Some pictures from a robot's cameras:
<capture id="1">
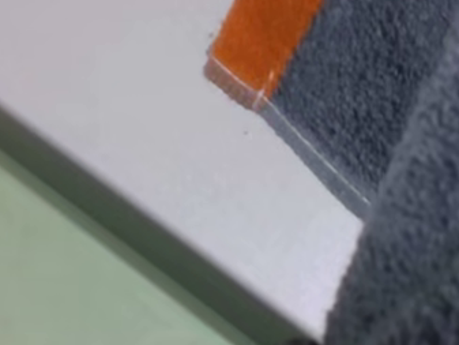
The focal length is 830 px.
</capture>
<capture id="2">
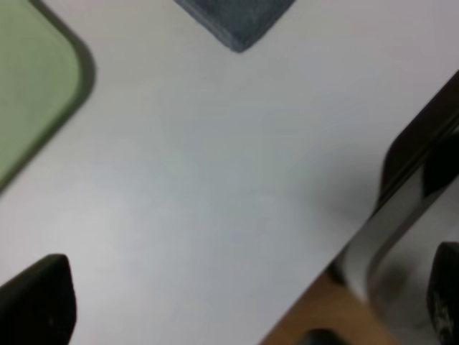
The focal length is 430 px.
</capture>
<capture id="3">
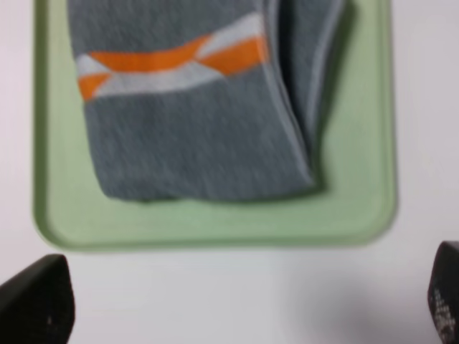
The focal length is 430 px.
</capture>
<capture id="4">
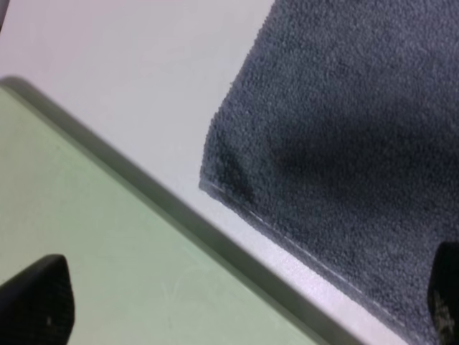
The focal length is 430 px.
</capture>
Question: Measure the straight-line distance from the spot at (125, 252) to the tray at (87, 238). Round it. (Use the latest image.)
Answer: 1 in

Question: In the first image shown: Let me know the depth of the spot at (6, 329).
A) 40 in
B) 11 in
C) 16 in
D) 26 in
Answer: B

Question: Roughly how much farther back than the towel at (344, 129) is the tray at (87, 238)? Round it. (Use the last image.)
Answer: 3 in

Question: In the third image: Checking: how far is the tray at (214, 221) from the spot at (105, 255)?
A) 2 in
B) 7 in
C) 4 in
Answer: C

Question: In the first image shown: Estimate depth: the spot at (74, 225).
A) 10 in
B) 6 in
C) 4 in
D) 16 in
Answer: A

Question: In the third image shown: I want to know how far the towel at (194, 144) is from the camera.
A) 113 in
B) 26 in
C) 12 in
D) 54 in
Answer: C

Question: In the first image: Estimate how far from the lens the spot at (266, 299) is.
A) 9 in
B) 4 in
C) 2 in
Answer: A

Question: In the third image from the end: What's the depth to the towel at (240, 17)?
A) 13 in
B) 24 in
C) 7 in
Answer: A

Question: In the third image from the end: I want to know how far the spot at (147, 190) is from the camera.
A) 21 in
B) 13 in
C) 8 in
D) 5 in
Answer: B

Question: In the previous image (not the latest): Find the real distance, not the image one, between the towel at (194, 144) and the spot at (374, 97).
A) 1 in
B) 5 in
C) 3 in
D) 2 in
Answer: B

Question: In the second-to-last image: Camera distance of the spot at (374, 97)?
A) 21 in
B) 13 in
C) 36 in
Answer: B

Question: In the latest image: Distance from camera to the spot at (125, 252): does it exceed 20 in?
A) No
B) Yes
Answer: A

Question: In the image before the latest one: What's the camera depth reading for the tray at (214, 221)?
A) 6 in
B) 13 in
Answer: B

